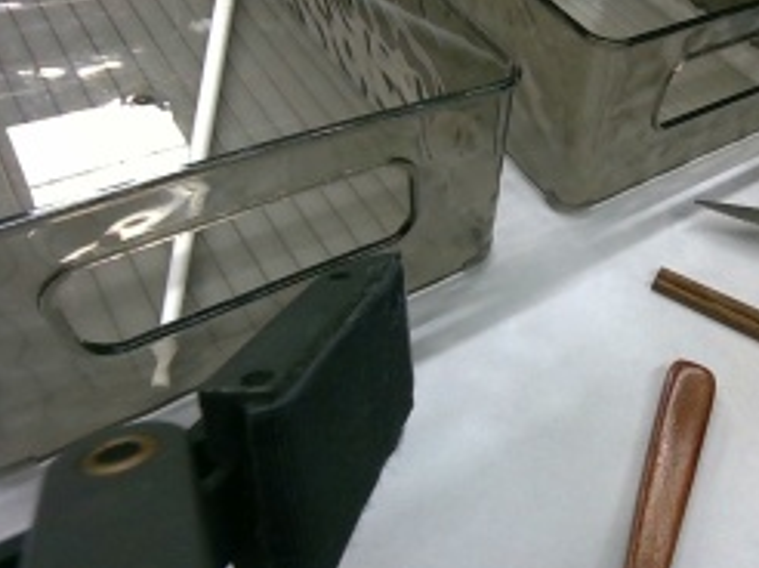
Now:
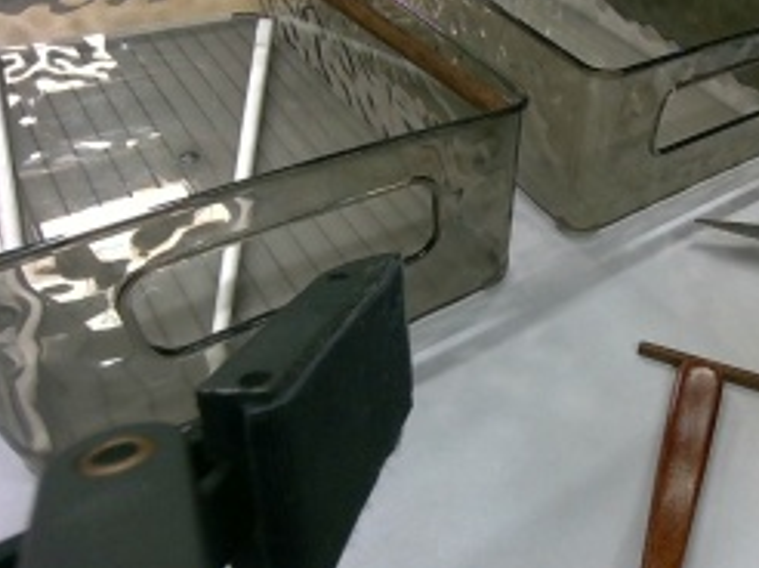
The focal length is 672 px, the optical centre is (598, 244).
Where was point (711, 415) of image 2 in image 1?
[702, 422]
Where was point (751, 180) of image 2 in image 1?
[757, 154]
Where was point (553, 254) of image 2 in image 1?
[541, 232]
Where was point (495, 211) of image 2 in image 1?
[480, 189]
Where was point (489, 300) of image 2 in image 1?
[468, 283]
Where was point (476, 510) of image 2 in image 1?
[446, 524]
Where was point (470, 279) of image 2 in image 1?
[450, 260]
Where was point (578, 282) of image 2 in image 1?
[566, 265]
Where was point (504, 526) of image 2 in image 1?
[475, 542]
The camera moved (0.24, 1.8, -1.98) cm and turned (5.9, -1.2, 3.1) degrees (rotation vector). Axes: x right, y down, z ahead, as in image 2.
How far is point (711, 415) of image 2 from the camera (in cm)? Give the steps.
Match in image 1: (702, 422)
Lens distortion: small
Without the rotation = (702, 422) rotated by (-5.9, 1.2, -3.1) degrees = (732, 493)
Disparity in y = 493 − 415 = 78 px
Pixels from centre = 493 − 244 = 249 px
Depth = (focal length × move down − pixels from centre × move ahead) / disparity = (672 × 1.8 − 249 × (-1.98)) / 78 = (1209.6 − (-493.02)) / 78 = 1702.62 / 78 = 21.8 cm
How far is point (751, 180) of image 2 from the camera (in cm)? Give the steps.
Match in image 1: (757, 154)
Lens distortion: small
Without the rotation = (757, 154) rotated by (-5.9, 1.2, -3.1) degrees = (767, 215)
Disparity in y = 215 − 180 = 35 px
Pixels from centre = 215 − 244 = -29 px
Depth = (focal length × move down − pixels from centre × move ahead) / disparity = (672 × 1.8 − (-29) × (-1.98)) / 35 = (1209.6 − 57.42) / 35 = 1152.18 / 35 = 32.9 cm
